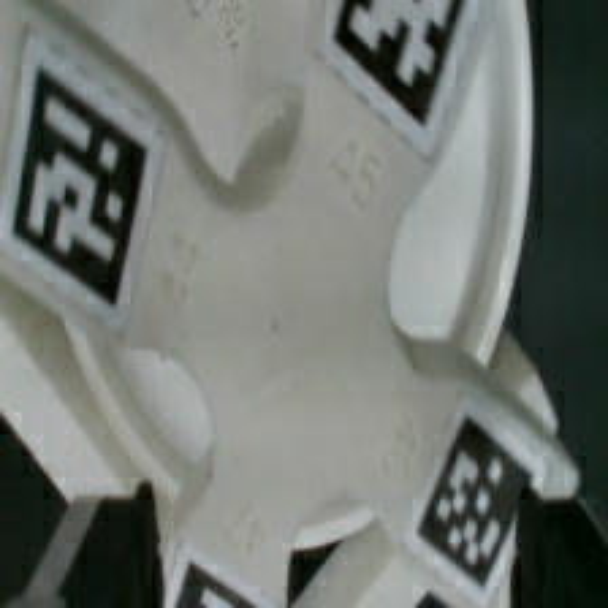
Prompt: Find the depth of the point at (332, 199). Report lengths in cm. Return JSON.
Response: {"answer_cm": 8.3}

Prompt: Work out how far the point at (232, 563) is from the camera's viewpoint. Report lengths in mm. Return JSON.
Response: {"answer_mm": 98}

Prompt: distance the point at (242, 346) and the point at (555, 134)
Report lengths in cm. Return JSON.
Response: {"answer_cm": 17.2}

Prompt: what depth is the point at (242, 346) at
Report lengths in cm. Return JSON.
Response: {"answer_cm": 8.8}

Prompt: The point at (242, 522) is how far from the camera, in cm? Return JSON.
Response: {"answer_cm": 9.5}

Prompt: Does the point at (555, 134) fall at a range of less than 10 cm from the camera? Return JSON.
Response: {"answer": false}

